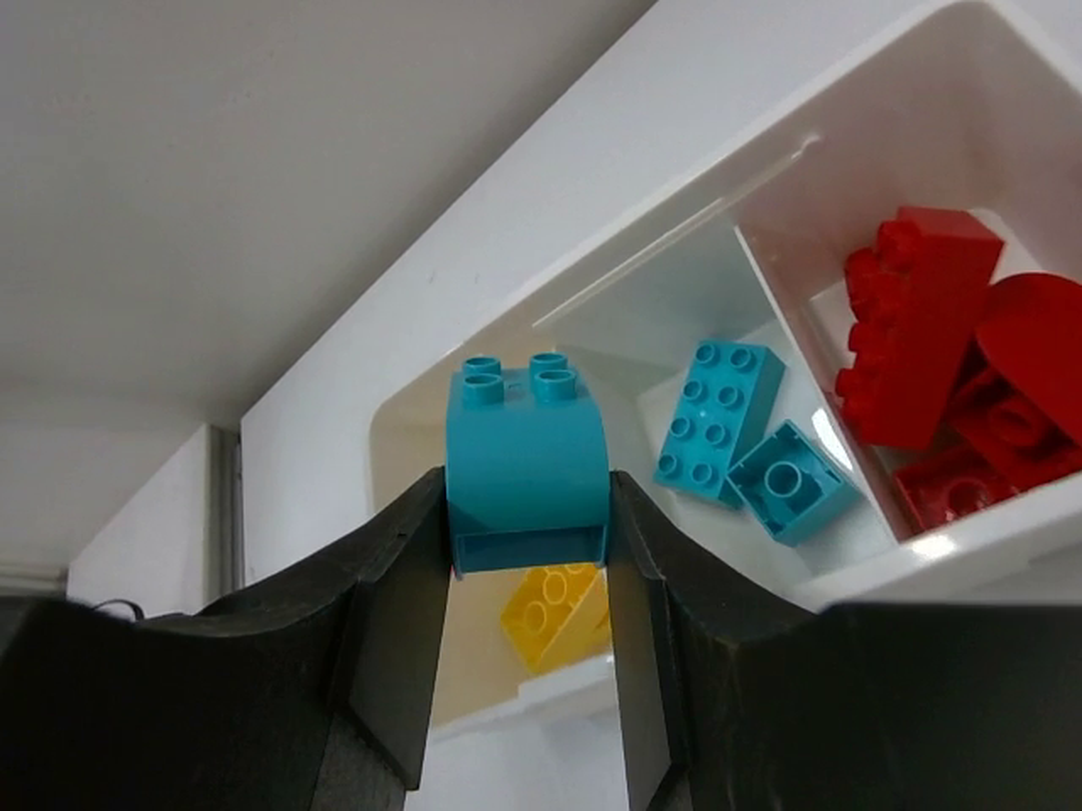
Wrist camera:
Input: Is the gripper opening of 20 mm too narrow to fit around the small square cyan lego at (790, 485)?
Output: Yep
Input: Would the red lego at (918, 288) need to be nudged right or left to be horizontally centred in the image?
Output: Left
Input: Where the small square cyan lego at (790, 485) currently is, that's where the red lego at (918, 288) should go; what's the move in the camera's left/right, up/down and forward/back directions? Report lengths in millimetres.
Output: Left: 11 mm, down: 60 mm, forward: 65 mm
